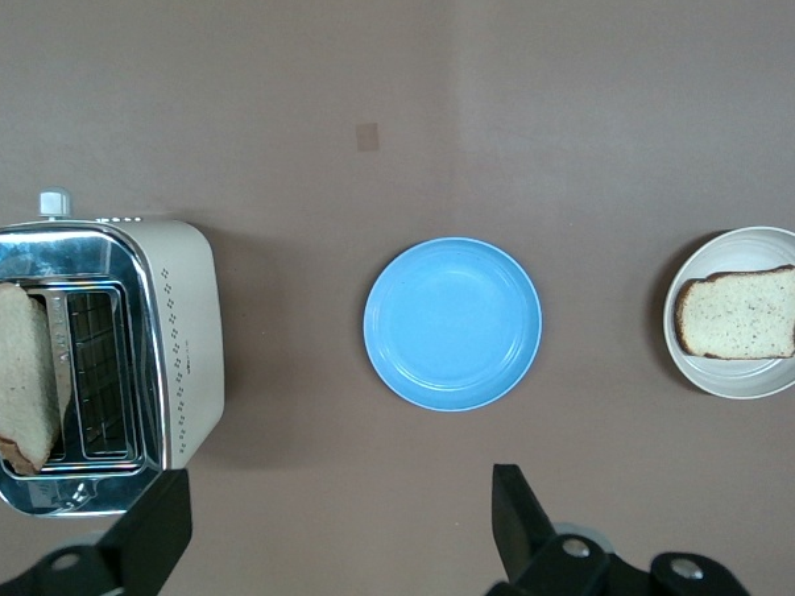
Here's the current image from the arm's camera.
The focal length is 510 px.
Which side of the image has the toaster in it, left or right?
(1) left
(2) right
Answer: 1
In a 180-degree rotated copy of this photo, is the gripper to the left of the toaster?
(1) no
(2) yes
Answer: 2
